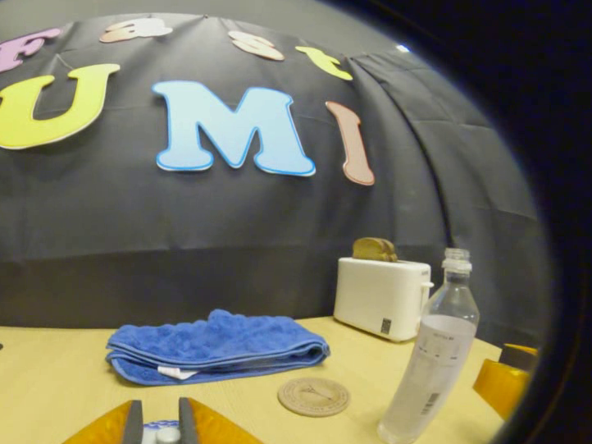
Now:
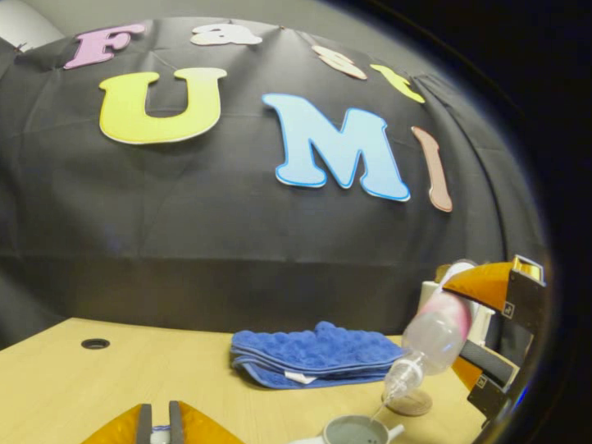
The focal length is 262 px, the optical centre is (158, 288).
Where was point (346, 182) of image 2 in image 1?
[236, 161]
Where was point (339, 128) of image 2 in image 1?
[234, 108]
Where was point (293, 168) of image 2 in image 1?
[176, 153]
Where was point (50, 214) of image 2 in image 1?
out of view
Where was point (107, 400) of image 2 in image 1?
out of view
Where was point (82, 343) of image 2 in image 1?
out of view
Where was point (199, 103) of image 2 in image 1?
[84, 101]
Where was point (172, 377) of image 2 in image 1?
[50, 376]
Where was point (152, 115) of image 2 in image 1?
[39, 118]
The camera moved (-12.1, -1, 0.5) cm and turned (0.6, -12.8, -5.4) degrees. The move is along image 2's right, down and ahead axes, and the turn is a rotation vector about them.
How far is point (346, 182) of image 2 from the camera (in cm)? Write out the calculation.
Same point in image 1: (236, 161)
Lens distortion: too large to triangulate
Depth by eye ≈ 44.3 cm
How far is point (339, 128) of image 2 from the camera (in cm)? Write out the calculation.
Same point in image 1: (234, 108)
Lens distortion: too large to triangulate
Depth by eye ≈ 41.9 cm
